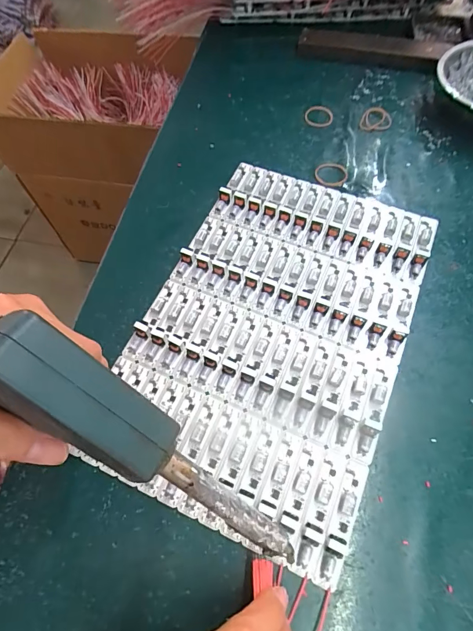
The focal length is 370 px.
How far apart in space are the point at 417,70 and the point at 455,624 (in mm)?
483

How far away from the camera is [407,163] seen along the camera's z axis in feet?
1.22

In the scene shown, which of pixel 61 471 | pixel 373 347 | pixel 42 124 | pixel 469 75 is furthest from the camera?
pixel 42 124

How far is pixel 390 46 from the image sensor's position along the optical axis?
408 millimetres

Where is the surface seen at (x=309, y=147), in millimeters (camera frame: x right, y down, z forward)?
(74, -171, 380)

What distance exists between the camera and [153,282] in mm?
318

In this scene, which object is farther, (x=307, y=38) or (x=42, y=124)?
(x=42, y=124)

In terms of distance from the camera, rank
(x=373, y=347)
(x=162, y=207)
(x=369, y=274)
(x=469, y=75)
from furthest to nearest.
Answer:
(x=469, y=75), (x=162, y=207), (x=369, y=274), (x=373, y=347)

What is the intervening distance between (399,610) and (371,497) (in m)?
0.06

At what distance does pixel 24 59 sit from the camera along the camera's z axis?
3.132ft

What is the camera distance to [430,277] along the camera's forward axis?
30.5 centimetres

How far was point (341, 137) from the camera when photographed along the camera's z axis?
0.39 m

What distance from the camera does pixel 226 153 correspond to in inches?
15.18

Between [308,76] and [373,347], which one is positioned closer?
[373,347]

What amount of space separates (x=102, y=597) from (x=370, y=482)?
176 millimetres

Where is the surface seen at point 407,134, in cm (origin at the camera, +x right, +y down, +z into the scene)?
(17.7, -18.8, 38.6)

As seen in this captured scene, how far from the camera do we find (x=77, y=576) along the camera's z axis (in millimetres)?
223

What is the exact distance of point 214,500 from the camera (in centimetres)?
16.9

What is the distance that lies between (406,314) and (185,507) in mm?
210

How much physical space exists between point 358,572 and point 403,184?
0.32 meters

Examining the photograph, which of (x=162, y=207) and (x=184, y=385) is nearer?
(x=184, y=385)

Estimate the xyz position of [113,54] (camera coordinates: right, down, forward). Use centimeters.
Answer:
(-33.0, -69.7, 99.8)

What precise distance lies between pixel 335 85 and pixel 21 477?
493 millimetres
